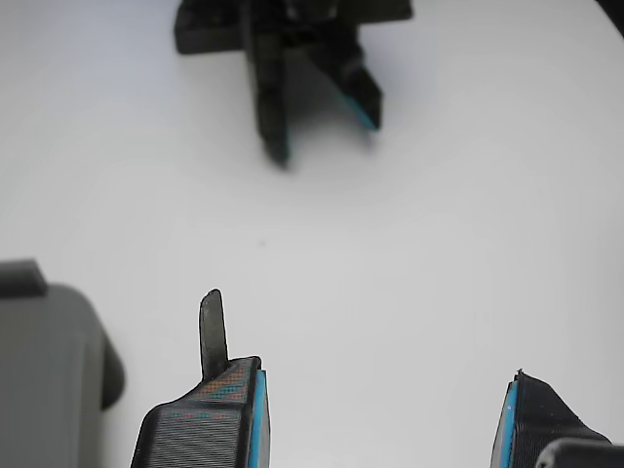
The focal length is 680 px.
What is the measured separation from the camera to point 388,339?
357mm

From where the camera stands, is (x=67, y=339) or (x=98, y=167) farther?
(x=98, y=167)

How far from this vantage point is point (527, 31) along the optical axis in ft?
1.74

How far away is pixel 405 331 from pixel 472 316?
4.0 cm

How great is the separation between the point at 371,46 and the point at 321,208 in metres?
0.17

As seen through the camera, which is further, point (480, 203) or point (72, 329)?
point (480, 203)

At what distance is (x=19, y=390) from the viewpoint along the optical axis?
0.27 meters

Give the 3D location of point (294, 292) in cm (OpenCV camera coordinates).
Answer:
(-1.6, 2.4, 37.6)

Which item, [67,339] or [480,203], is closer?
[67,339]

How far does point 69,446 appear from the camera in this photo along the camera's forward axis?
9.92 inches

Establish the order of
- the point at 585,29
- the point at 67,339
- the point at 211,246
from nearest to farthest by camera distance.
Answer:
the point at 67,339 → the point at 211,246 → the point at 585,29

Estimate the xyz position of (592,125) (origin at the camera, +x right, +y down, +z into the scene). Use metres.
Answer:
(0.202, -0.093, 0.460)

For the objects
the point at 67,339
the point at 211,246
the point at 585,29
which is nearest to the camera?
the point at 67,339

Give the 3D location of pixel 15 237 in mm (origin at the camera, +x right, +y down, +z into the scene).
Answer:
(-206, -8, 406)

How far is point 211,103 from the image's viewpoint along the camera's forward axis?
0.47 meters

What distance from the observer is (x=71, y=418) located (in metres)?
0.26

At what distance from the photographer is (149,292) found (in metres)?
0.38

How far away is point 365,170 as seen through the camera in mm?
430

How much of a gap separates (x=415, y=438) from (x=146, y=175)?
0.24 meters

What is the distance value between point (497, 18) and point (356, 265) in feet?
0.98

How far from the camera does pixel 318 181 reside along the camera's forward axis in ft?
1.39

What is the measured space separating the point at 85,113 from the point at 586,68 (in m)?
0.41

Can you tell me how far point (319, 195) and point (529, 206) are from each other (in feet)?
0.44
